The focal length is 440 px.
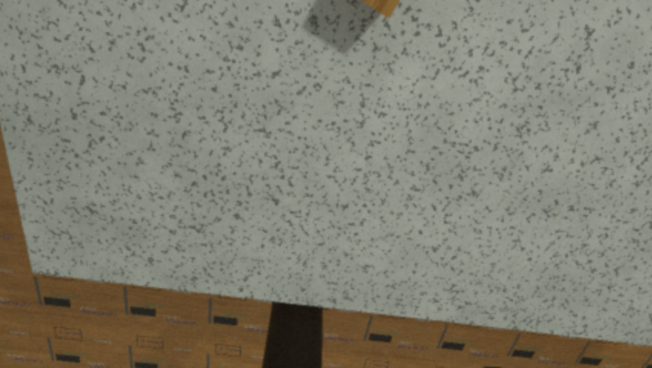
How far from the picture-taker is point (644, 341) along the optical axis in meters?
0.525

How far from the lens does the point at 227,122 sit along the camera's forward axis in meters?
0.400

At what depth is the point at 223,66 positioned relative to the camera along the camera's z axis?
0.377 meters

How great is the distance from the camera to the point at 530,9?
354 millimetres

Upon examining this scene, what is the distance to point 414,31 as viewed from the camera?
0.363 m

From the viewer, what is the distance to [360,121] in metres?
0.398

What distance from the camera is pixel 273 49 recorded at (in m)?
0.371

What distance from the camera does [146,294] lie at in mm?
1684

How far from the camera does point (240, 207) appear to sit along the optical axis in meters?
0.440
